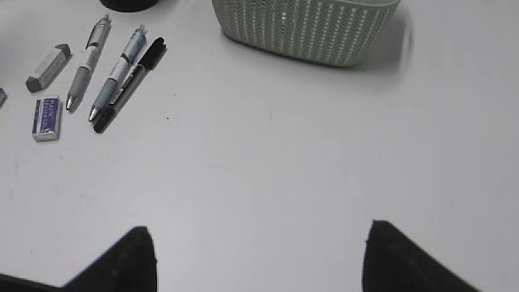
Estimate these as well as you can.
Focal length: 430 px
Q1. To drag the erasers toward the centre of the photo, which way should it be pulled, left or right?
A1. right

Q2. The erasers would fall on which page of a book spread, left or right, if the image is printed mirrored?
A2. right

